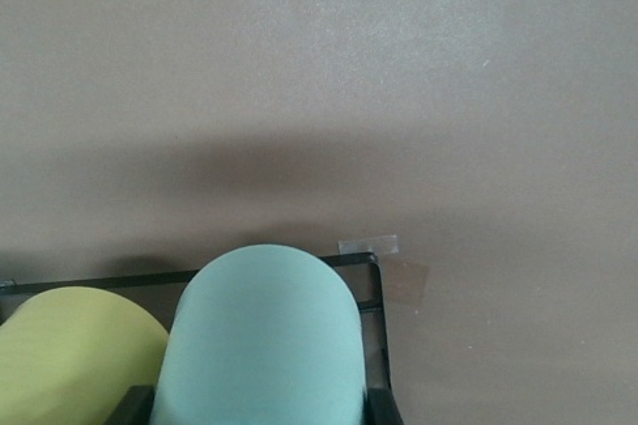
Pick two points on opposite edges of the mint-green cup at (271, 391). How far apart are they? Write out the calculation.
Actual size ≈ 5.6 cm
Edges: (156, 391), (365, 391)
Size in pixels = 365 − 156 = 209 px
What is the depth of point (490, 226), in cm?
25.6
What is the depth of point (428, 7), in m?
0.231
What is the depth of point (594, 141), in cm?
24.3
